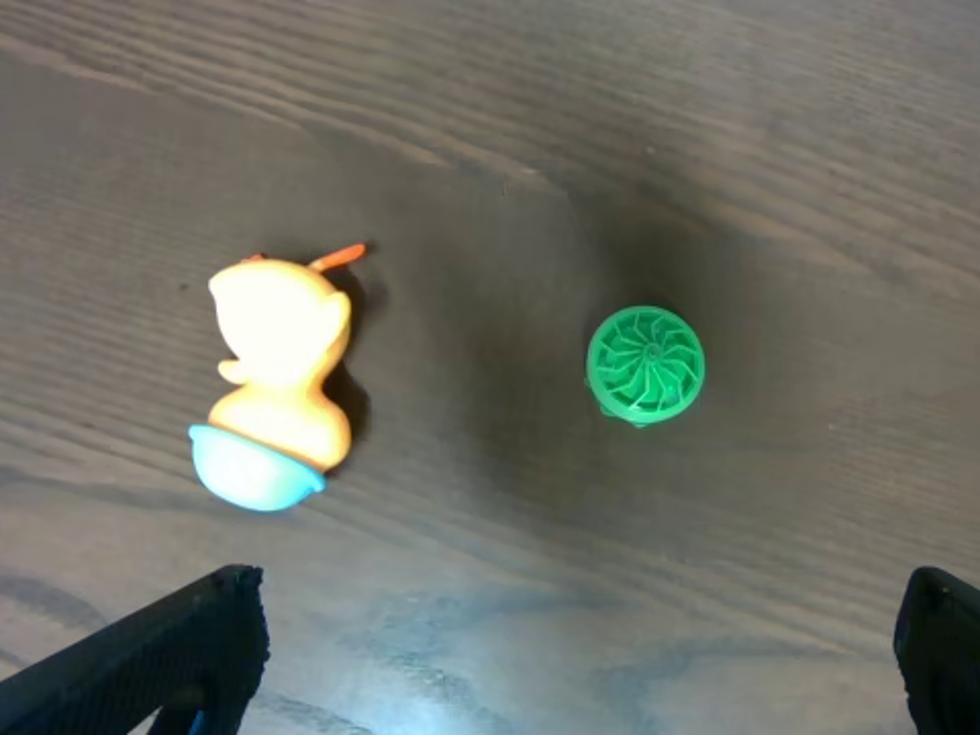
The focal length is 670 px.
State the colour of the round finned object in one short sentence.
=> The round finned object is green.
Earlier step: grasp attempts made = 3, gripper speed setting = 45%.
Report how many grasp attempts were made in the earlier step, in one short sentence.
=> In the earlier step, 3 grasp attempts were made.
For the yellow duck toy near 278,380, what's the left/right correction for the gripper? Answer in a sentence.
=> The sideways correction needed to align the end effector with the yellow duck toy near 278,380 is 0.116 m left.
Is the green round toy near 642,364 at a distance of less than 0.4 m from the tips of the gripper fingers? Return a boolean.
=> True
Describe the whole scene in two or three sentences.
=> A duck-shaped toy with a light blue base and a round green plastic piece with curved fins lie apart on a dark wood-grain surface. Black gripper fingers reach in from the two lower corners, and light reflects off the surface at the bottom.
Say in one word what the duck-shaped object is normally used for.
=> Play
